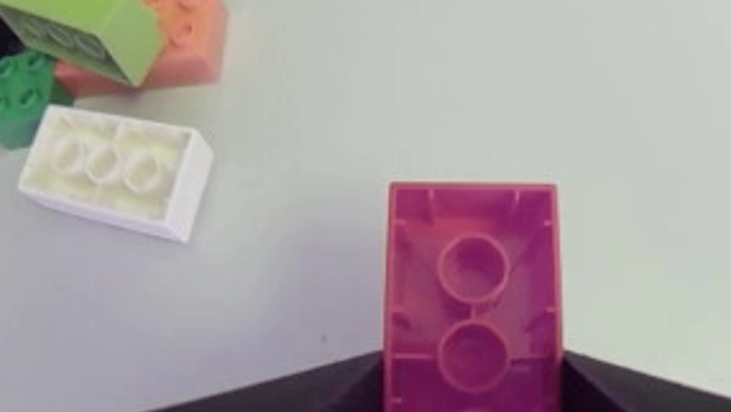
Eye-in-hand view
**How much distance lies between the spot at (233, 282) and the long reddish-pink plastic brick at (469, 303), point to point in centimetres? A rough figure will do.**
10

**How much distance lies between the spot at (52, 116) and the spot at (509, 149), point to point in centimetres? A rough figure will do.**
16

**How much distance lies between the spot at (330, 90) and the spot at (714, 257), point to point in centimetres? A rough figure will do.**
14

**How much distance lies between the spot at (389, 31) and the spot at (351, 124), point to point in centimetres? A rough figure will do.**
4

